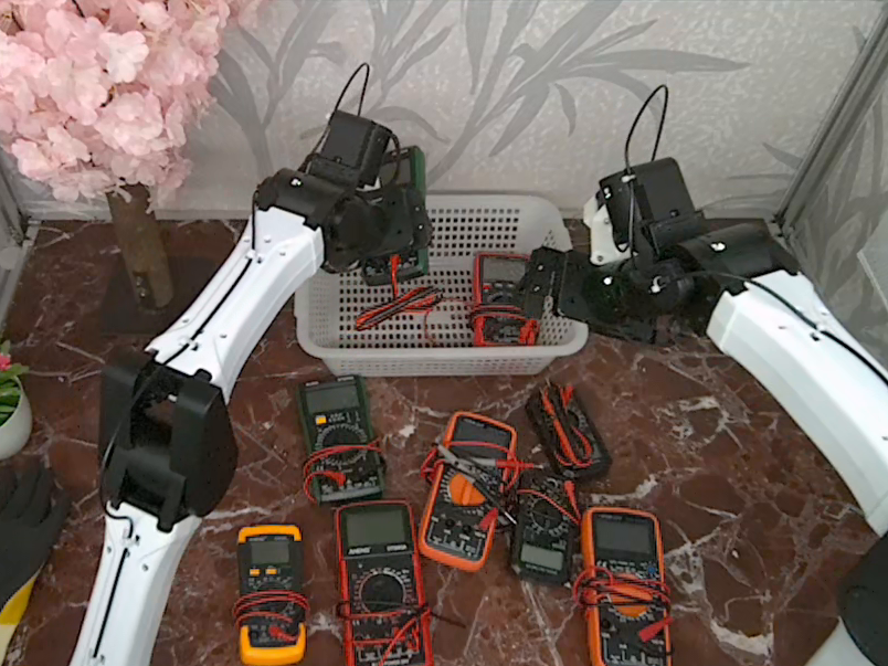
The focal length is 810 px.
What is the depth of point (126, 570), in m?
0.631
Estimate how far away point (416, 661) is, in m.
0.799
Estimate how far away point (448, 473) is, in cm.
91.3
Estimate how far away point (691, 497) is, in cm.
95.0
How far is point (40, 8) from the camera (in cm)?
62.4
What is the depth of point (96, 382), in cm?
104.8
